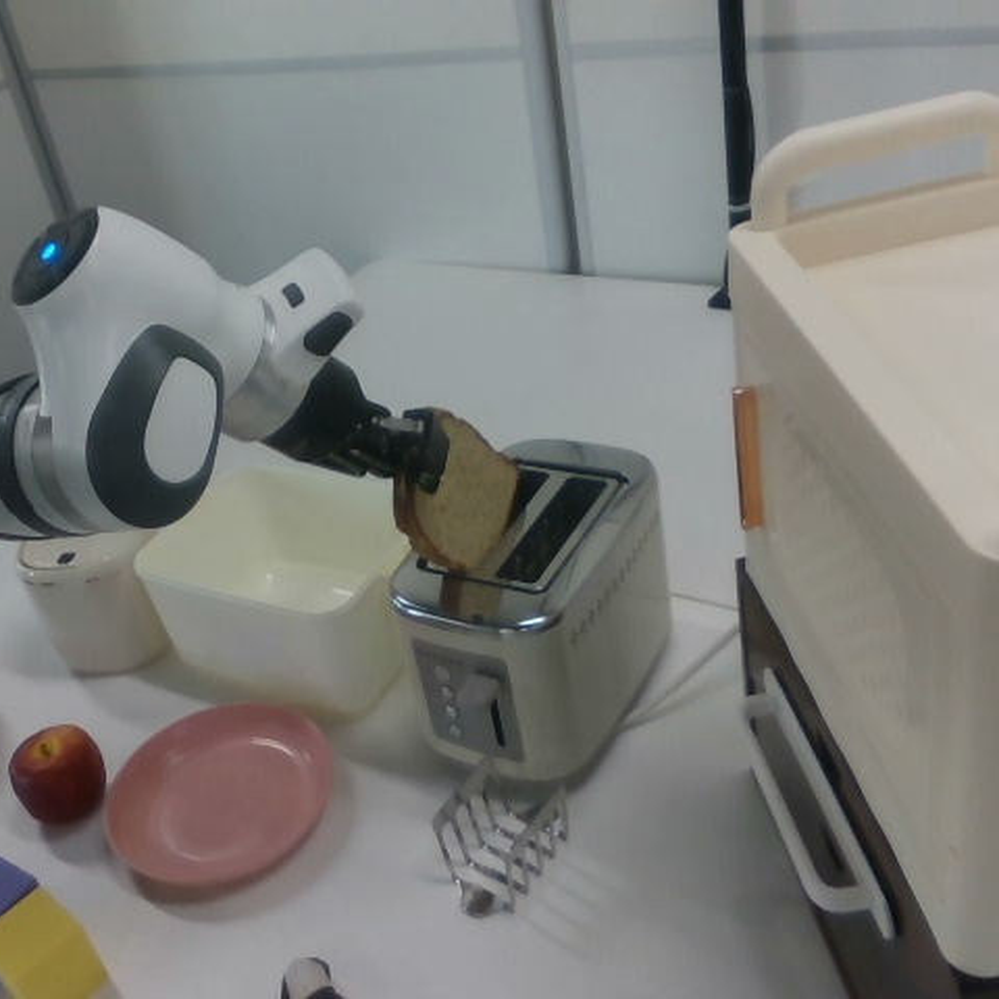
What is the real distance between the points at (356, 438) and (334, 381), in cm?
5.6
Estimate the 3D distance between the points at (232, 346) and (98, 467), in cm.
12.3
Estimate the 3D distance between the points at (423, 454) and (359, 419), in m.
0.057
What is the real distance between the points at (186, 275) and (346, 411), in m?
0.158
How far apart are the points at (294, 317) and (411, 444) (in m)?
0.130
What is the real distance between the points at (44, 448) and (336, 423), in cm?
20.7
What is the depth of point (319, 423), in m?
0.817
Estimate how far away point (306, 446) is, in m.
0.830
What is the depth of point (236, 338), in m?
0.752
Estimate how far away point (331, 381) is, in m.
0.820
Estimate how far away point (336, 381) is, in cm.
82.3
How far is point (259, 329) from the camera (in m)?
0.764
